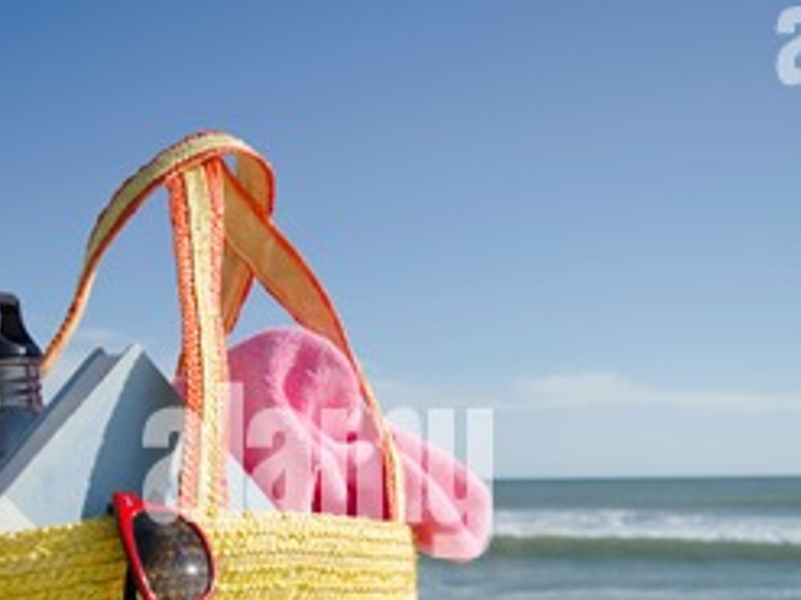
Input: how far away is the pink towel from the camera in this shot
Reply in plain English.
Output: From the viewpoint of this photo, the pink towel is 103.3 cm away.
